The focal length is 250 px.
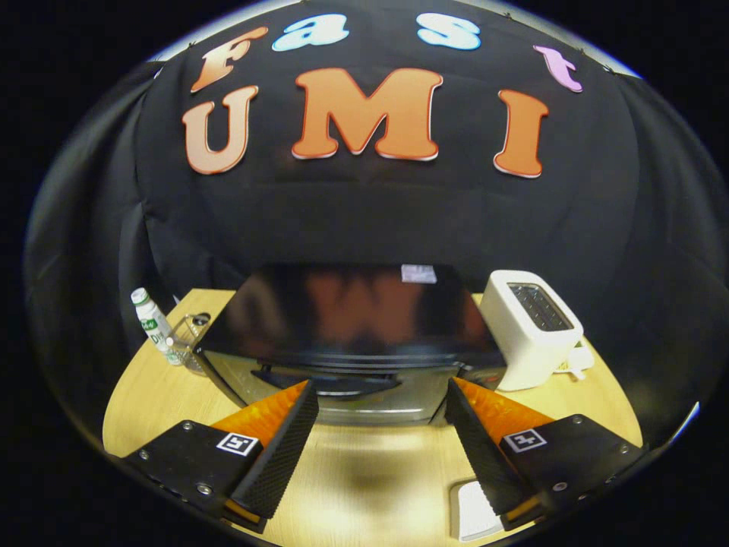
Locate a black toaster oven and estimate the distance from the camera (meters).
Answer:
(351, 318), 0.256 meters

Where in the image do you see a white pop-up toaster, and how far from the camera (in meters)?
[532, 327], 0.272 meters

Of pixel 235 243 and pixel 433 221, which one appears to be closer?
pixel 433 221

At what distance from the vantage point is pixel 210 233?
0.680m

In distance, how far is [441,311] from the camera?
0.263 meters

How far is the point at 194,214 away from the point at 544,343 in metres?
0.941

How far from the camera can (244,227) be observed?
64.8 cm

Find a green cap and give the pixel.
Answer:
[140,296]

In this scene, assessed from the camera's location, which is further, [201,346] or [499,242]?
[499,242]

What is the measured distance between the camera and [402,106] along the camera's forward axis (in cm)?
43.7

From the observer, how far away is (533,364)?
281mm

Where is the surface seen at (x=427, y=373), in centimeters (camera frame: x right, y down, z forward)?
(5.4, 10.0, 19.7)

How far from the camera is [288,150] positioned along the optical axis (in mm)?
516

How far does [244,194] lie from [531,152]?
776mm

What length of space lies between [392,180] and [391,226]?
0.132 metres

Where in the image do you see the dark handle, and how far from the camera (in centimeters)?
[329, 381], 20.0 centimeters

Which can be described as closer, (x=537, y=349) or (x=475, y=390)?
(x=475, y=390)

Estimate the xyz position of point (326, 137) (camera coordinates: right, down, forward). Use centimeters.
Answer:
(-9.2, -36.3, 49.2)

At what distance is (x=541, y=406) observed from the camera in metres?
0.285

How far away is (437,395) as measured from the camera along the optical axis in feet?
0.735

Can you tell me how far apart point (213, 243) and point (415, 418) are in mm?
783

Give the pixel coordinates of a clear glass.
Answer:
(189,340)
